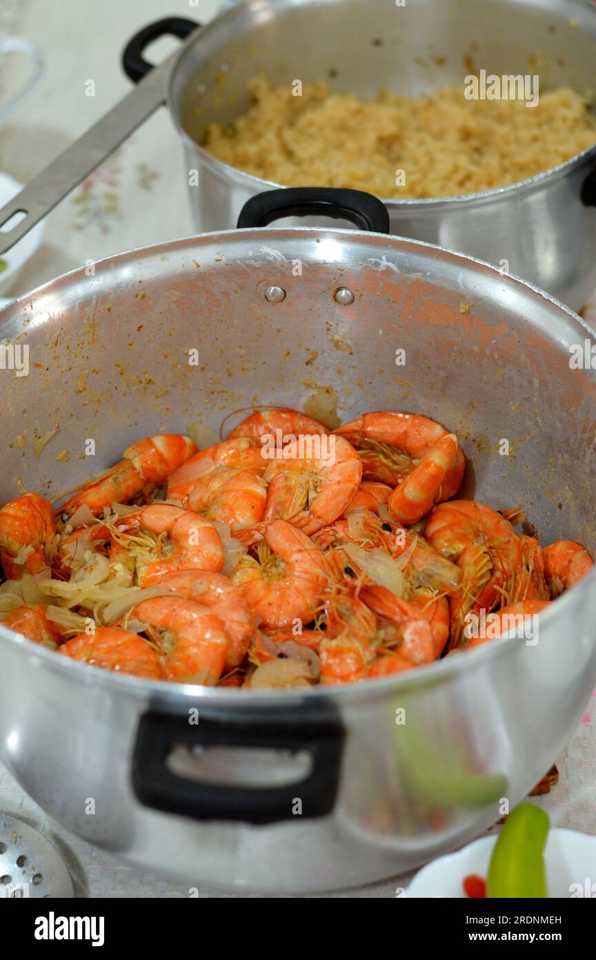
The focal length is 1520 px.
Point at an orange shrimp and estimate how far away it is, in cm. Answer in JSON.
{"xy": [474, 556], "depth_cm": 80.9}
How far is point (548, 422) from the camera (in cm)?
82.5
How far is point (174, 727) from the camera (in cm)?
62.1
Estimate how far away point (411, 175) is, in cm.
104.5
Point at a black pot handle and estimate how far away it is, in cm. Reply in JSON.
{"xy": [227, 794], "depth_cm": 63.0}
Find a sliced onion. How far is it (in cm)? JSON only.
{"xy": [132, 601], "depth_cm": 77.7}
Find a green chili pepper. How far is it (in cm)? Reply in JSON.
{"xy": [519, 856], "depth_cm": 67.6}
